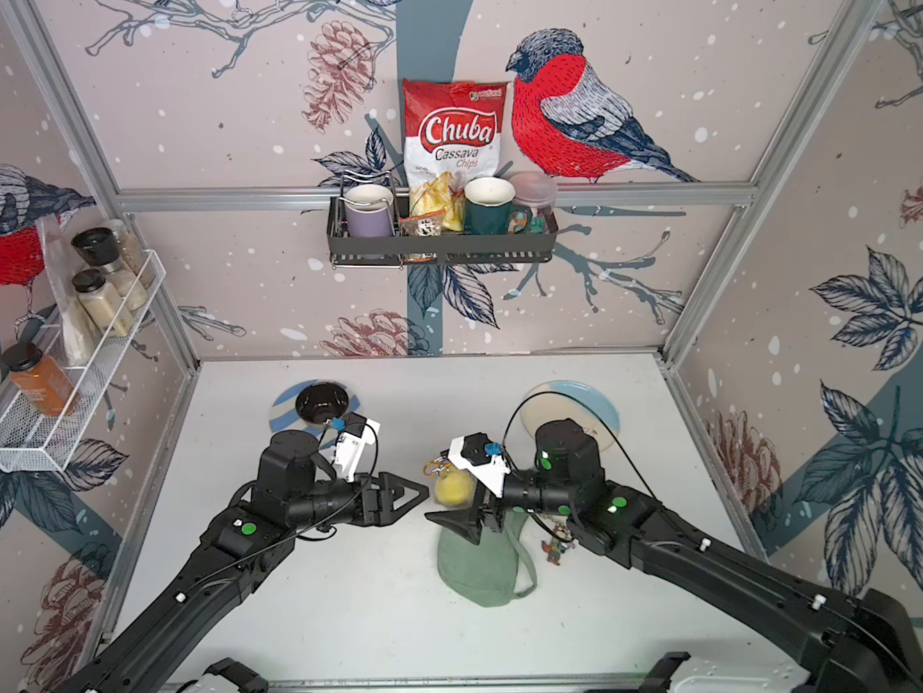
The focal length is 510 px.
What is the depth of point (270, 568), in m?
0.551
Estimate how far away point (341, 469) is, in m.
0.668
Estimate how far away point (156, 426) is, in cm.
116.3
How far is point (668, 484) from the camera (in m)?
1.022
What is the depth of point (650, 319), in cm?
124.7
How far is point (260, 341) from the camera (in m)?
1.248
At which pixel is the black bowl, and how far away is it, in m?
(315, 397), 1.076 m
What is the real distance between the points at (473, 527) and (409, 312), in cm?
68.7
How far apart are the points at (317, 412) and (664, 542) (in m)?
0.740
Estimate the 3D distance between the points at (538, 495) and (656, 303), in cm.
79.9
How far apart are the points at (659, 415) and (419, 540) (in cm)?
61.4
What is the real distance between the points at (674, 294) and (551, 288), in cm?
29.5
